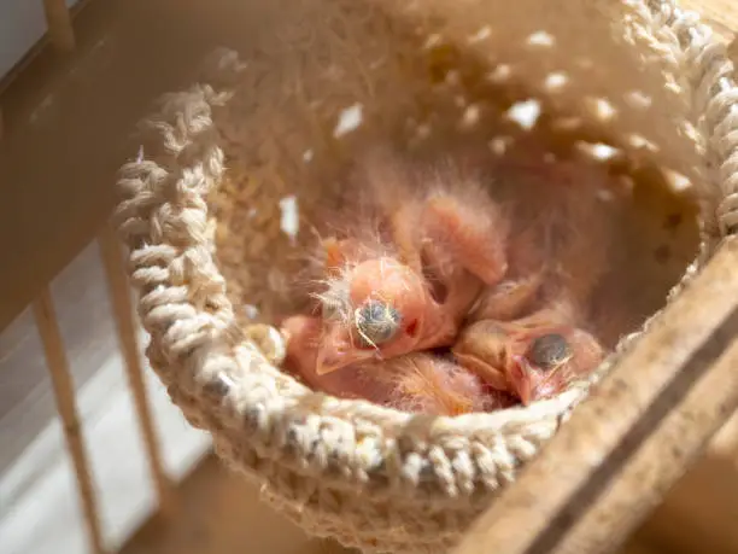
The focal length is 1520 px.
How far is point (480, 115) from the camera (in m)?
0.284
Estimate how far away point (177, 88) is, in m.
0.251
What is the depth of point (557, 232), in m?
0.281
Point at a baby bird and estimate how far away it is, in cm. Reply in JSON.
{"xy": [405, 262], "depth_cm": 27.4}
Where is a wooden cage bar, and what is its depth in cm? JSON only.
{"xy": [134, 361], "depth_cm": 28.8}
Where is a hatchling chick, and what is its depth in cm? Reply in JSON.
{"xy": [544, 287], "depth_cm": 27.9}
